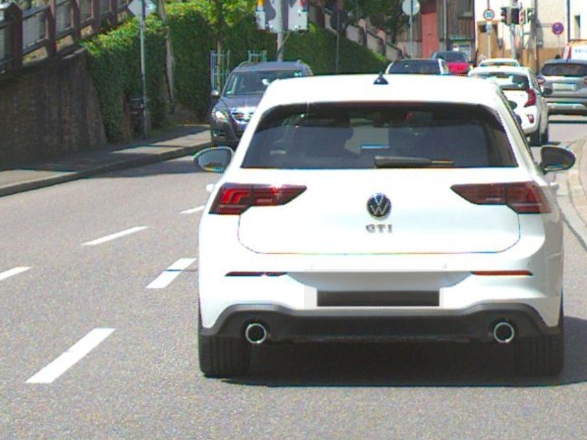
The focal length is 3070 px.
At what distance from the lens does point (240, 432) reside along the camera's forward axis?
40.9 feet

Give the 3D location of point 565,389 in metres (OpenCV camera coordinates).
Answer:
(1.26, 0.78, 14.18)

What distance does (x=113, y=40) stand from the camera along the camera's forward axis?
54.7 m

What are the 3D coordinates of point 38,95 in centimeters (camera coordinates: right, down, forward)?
(-389, -189, 4709)

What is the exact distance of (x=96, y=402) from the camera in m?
13.6

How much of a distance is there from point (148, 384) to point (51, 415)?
130 centimetres

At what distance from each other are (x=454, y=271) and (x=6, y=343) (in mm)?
3676

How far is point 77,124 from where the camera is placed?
1975 inches

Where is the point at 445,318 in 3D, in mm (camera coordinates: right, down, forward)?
(671, 433, 13561)

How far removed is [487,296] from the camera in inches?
536

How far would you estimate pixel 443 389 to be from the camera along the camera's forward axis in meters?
14.0

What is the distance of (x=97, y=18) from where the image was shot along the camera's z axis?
55.2 metres

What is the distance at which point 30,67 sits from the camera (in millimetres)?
51133

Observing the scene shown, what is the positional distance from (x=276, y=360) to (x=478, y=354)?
180cm

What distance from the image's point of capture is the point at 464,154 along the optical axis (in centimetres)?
1373
